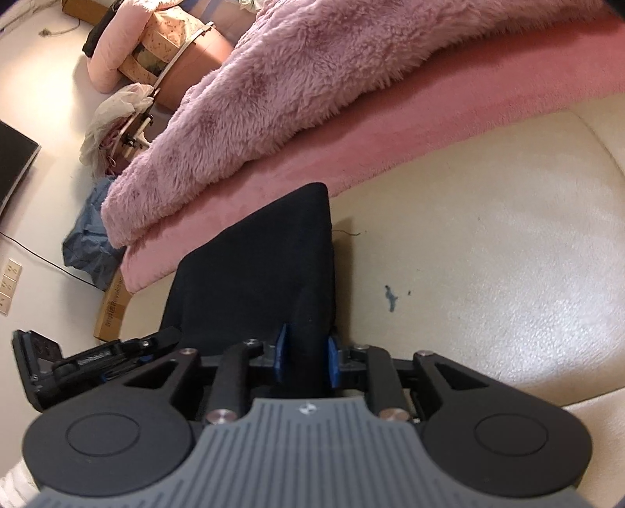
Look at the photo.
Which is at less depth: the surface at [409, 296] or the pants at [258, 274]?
It's the surface at [409, 296].
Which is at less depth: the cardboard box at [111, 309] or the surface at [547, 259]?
It's the surface at [547, 259].
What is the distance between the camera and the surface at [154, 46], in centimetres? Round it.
It's 113 cm away.
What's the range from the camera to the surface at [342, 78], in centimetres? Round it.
Looks like 19 cm.
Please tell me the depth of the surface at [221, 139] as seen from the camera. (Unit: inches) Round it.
The camera is 10 in from the surface at [221, 139].
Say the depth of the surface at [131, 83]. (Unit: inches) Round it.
53 in from the camera.
